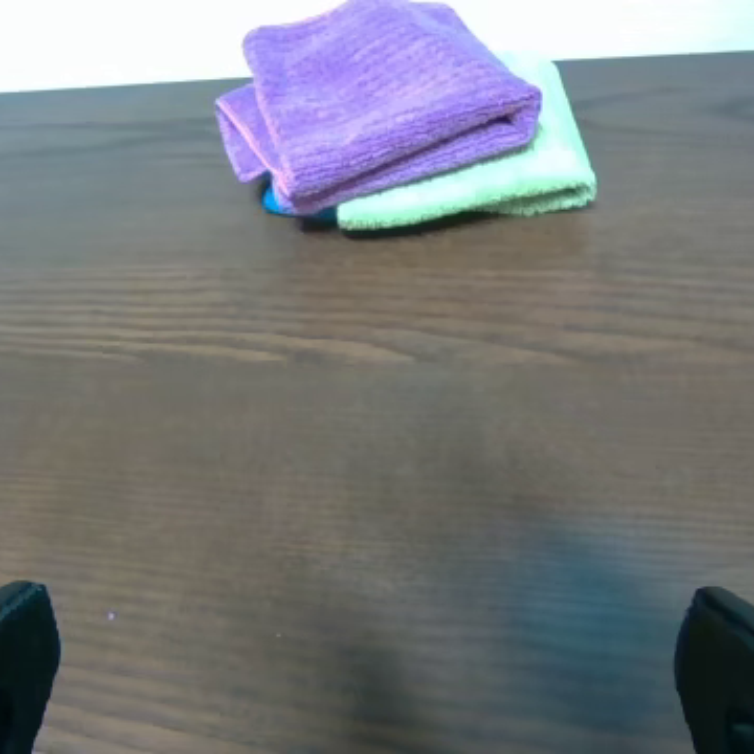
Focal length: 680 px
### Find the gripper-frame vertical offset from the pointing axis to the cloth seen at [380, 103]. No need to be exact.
Up: 2in.

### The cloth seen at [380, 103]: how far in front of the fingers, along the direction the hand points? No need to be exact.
13in.

